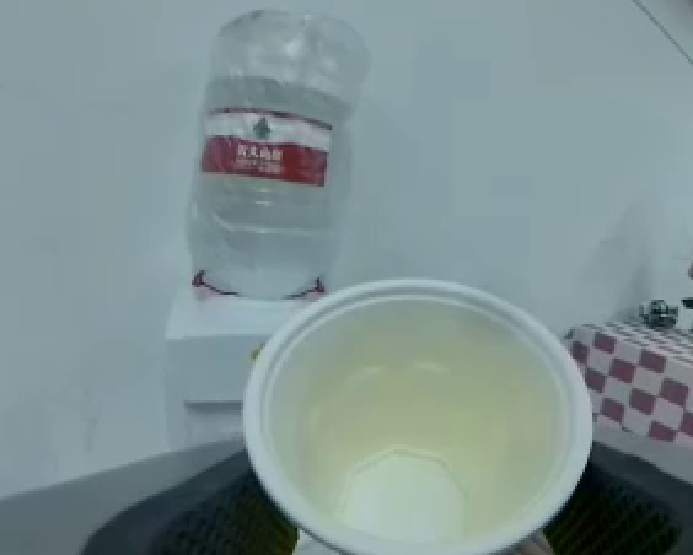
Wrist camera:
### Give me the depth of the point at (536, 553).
About 970 millimetres

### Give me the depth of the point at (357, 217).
About 850 millimetres

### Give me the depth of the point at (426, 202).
About 900 millimetres

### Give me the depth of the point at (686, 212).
About 1416 millimetres

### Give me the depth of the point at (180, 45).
About 630 millimetres

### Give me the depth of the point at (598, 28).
About 974 millimetres

